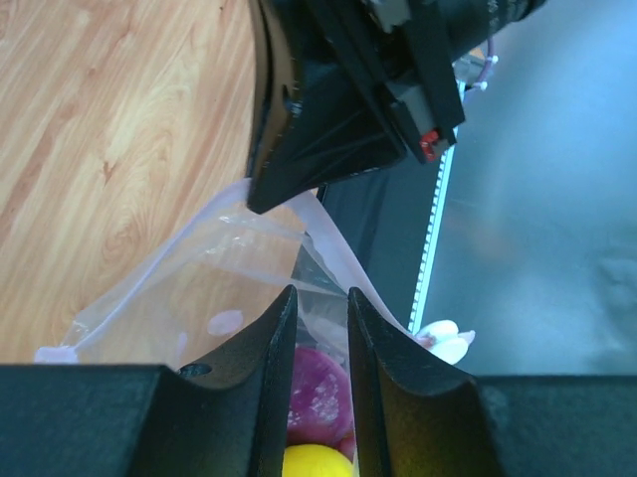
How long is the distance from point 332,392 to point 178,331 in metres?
0.157

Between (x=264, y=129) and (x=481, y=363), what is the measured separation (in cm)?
35.1

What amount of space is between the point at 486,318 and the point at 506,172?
0.576 ft

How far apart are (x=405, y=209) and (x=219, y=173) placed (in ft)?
0.657

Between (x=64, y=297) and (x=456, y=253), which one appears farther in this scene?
(x=456, y=253)

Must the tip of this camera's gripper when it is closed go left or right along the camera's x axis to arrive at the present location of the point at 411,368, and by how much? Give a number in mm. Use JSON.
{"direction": "right", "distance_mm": 18}

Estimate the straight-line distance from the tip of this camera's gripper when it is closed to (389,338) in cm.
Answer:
5.9

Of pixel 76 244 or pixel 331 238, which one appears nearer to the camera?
pixel 331 238

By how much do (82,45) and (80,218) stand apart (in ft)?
0.619

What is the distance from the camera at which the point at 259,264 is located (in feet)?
1.261

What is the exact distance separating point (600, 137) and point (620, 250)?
0.491 feet

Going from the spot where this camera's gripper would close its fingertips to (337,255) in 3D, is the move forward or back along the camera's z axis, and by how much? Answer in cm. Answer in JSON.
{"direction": "forward", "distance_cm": 3.0}

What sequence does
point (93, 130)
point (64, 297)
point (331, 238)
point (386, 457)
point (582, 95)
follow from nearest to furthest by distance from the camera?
point (386, 457), point (331, 238), point (64, 297), point (93, 130), point (582, 95)

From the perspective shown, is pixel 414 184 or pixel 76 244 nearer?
pixel 76 244

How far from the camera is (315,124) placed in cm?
14.7

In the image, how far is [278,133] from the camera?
146mm

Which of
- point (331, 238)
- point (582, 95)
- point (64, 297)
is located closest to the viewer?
point (331, 238)

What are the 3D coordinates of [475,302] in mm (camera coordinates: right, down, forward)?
(160, 66, 414)

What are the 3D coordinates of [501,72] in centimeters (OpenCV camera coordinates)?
(22.4, -21.6, 49.1)

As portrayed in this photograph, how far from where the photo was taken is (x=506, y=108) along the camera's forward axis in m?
0.479

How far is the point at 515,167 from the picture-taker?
461mm

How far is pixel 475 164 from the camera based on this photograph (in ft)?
1.484

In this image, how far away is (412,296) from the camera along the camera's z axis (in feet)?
1.319

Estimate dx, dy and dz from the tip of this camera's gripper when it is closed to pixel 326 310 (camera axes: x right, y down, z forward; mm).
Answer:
(3, 47, 229)

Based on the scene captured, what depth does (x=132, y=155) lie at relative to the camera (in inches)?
15.18

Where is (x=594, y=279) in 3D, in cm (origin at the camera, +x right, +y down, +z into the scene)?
(31.4, 4.5, 44.7)

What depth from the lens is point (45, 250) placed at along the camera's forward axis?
351mm
